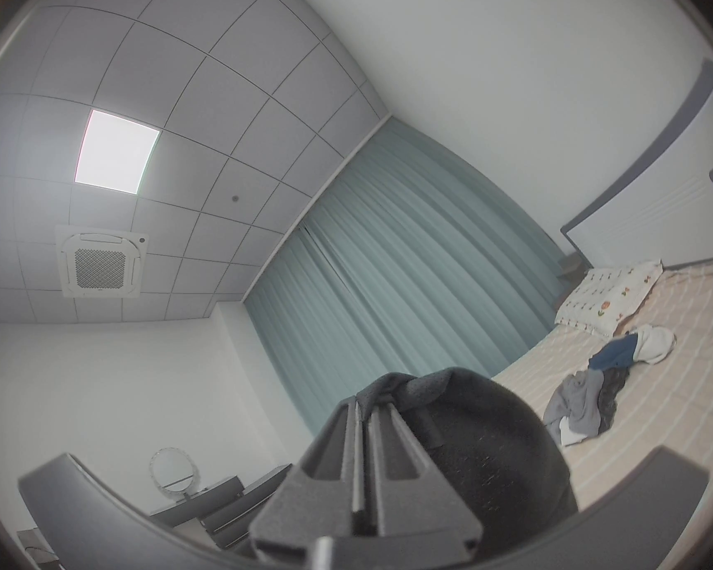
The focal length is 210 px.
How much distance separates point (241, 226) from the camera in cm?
219.5

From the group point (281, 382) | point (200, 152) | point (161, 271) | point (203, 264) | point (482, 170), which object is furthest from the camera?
point (281, 382)

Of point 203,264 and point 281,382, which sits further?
point 281,382

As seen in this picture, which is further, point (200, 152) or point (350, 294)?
point (350, 294)

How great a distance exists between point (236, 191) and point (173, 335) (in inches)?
84.98

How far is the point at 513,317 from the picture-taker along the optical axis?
1482 mm

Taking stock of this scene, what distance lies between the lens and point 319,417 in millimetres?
2406

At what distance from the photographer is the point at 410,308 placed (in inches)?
75.81

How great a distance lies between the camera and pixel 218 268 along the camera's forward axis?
242.1cm

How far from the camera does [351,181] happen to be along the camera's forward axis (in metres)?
2.291

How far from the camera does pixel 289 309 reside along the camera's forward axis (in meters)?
2.696

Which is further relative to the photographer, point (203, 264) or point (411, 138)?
point (203, 264)

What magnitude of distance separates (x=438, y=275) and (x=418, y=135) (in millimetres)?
1478

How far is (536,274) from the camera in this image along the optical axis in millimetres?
1405

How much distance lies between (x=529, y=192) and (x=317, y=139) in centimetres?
194.1

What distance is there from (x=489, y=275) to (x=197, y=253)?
2.935 m

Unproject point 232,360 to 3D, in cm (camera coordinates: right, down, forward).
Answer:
(-169.2, 102.4, 259.1)

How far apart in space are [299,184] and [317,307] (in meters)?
1.421

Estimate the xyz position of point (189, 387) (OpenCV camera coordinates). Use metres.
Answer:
(-2.079, 1.273, 2.083)

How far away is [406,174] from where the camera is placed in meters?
1.976

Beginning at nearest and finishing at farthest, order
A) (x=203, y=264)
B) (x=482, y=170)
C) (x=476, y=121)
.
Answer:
(x=476, y=121) < (x=482, y=170) < (x=203, y=264)

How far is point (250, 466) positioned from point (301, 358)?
4.929ft

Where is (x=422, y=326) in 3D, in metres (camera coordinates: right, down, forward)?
(0.590, 0.375, 1.864)
